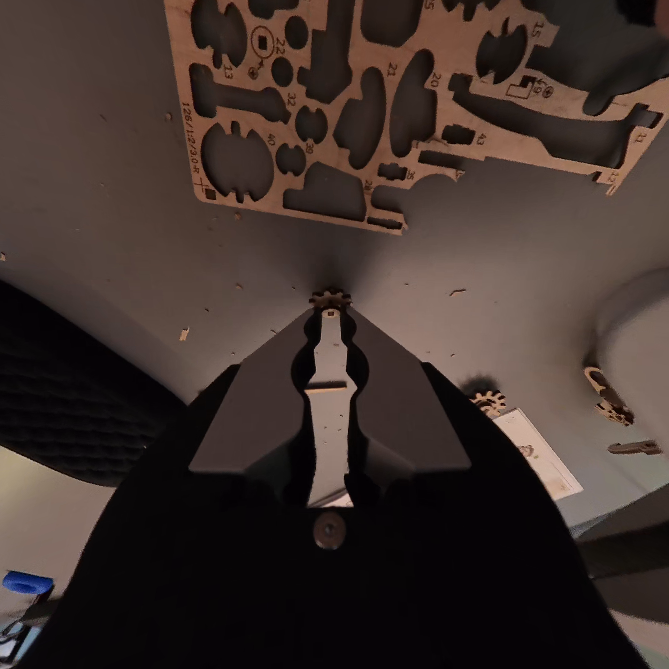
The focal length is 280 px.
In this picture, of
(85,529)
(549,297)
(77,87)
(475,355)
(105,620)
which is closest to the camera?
(105,620)

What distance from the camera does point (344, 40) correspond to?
98 millimetres

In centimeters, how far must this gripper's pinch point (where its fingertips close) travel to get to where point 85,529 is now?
39.7

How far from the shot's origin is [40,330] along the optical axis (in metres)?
0.156

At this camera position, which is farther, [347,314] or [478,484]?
[347,314]

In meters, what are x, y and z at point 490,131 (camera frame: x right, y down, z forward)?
(0.061, -0.080, 0.110)

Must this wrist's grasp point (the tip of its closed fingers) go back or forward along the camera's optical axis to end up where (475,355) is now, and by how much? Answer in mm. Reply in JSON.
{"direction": "forward", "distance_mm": 24}

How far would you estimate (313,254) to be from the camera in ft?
0.474

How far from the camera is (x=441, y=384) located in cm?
8.7

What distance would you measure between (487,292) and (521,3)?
10.8 cm

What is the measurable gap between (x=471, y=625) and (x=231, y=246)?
0.500 feet

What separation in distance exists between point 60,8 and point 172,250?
0.280 feet

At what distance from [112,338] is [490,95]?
0.747 ft

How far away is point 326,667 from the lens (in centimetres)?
3.7

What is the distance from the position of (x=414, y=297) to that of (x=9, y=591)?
886mm

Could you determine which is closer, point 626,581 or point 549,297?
point 626,581

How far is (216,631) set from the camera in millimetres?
40

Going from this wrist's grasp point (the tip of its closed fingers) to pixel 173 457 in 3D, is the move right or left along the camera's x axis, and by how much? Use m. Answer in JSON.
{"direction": "left", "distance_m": 0.037}

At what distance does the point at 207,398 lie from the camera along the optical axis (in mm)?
83

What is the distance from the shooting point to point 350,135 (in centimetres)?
11.5

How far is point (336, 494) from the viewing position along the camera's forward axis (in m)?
0.266

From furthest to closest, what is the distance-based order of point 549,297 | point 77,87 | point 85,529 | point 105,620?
point 85,529, point 549,297, point 77,87, point 105,620

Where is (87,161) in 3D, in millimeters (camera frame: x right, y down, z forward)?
(-108, -76, 123)

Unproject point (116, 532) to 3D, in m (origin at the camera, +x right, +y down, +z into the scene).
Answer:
(-0.042, 0.038, 0.053)

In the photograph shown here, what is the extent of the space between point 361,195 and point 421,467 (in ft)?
0.374

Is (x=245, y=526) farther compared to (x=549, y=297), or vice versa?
(x=549, y=297)

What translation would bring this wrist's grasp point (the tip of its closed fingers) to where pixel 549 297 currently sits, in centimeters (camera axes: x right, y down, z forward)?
(12.0, -0.7, 0.2)
